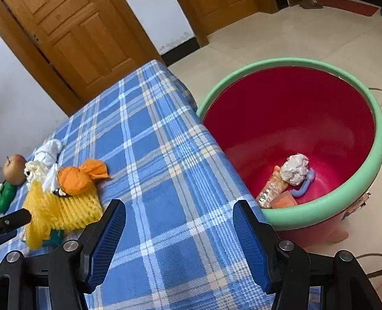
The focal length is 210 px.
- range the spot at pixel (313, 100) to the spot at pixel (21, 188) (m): 0.601
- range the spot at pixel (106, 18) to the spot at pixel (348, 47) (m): 1.910
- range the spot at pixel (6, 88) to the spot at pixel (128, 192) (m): 1.923
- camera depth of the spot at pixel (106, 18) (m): 1.459
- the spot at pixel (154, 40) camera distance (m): 1.566
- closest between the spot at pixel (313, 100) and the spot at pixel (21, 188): spot at pixel (313, 100)
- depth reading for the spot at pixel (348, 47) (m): 0.993
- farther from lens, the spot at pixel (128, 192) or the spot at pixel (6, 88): spot at pixel (6, 88)
